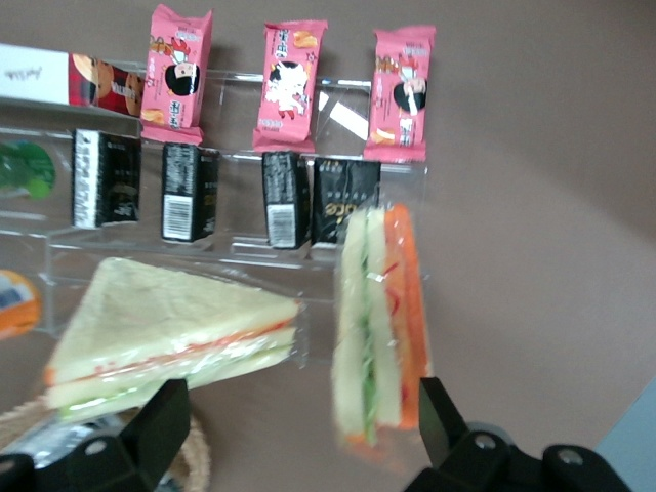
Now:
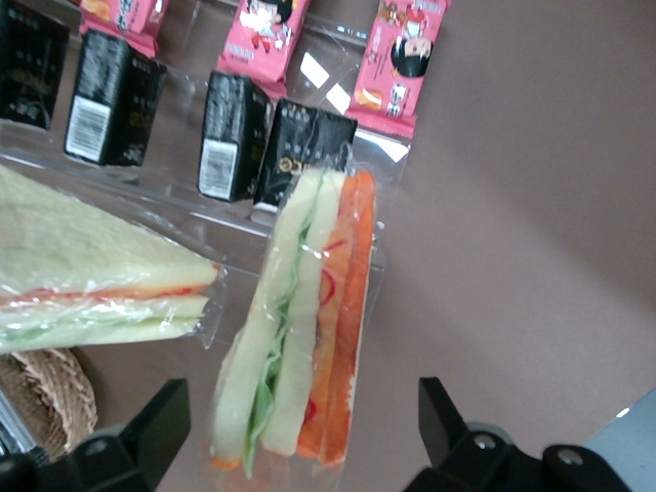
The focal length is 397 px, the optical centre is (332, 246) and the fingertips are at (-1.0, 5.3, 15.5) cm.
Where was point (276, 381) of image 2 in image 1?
[374, 377]
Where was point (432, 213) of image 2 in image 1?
[456, 217]
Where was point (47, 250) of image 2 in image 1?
[184, 316]
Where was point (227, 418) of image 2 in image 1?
[346, 408]
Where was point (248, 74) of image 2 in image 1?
[280, 139]
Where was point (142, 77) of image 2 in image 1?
[208, 166]
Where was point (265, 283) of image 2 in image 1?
[347, 308]
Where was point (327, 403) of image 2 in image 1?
[414, 385]
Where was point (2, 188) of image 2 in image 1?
[135, 276]
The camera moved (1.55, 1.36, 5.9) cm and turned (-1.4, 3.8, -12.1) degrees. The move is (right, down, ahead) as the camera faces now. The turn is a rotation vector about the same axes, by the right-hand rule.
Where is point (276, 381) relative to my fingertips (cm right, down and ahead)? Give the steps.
Match in image 1: (374, 377)
Lens distortion: small
Without the rotation = (374, 377) rotated by (1.4, -3.8, 12.1) degrees = (320, 369)
Disparity in x = 320 - 276 = 44 px
Pixels from centre = 320 - 332 = -12 px
Depth = (focal length × move right - pixels from centre × move ahead) / disparity = (397 × 1.55 - (-12) × 5.9) / 44 = (615.35 - (-70.8)) / 44 = 686.15 / 44 = 15.6 cm
Right of the camera = (x - centre x) × depth / focal length = (276 - 332) × 15.6 / 397 = -2.2 cm
Down from the camera = (y - centre y) × depth / focal length = (381 - 246) × 15.6 / 397 = 5.3 cm
From the fingertips = (right, down, depth) - fingertips = (-2.2, 5.3, 15.6) - (-1.0, 5.3, 15.5) = (-1.2, 0.0, 0.1) cm
Is that point where the fingertips would close? yes
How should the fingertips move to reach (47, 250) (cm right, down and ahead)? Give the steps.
Match in image 1: (184, 316)
Lens distortion: small
Without the rotation = (184, 316) rotated by (1.4, -3.8, 12.1) degrees = (143, 272)
Disparity in x = 143 - 47 = 96 px
Pixels from centre = 143 - 332 = -189 px
Depth = (focal length × move right - pixels from centre × move ahead) / disparity = (397 × 1.55 - (-189) × 5.9) / 96 = (615.35 - (-1115.1)) / 96 = 1730.45 / 96 = 18.0 cm
Right of the camera ≈ -13.1 cm
Down from the camera ≈ 0.2 cm
From the fingertips = (right, down, depth) - fingertips = (-13.1, 0.2, 18.0) - (-1.0, 5.3, 15.5) = (-12.1, -5.1, 2.5) cm
Is that point where the fingertips would close? no
